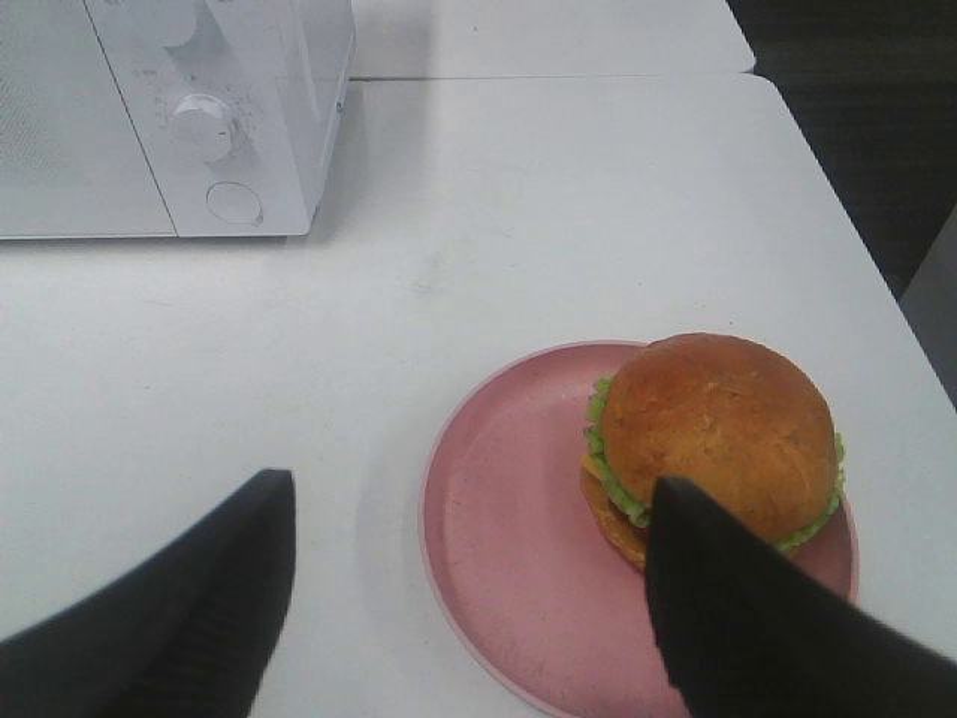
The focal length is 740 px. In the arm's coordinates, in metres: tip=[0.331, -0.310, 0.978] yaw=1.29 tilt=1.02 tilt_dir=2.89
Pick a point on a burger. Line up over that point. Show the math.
Burger: at (714, 431)
Spot straight below the gripper: below the image
Gap right in the image: about 0.095 m
Gap up in the image: about 0.108 m
Image right, in the arm's axes = (cos(yaw), sin(yaw)) = (cos(1.29), sin(1.29)) = (0.277, 0.961)
Image up, in the arm's axes = (-sin(yaw), cos(yaw)) = (-0.961, 0.277)
Move = gap right * image right + gap up * image up = 0.095 * (0.277, 0.961) + 0.108 * (-0.961, 0.277) = (-0.077, 0.121) m
Goal = tip + move = (0.331, -0.310) + (-0.077, 0.121) = (0.254, -0.189) m
Distance to move = sqrt((-0.077)^2 + 0.121^2) = 0.143 m
Lined up already (within 0.02 m)? 0.143 >= 0.02, so no
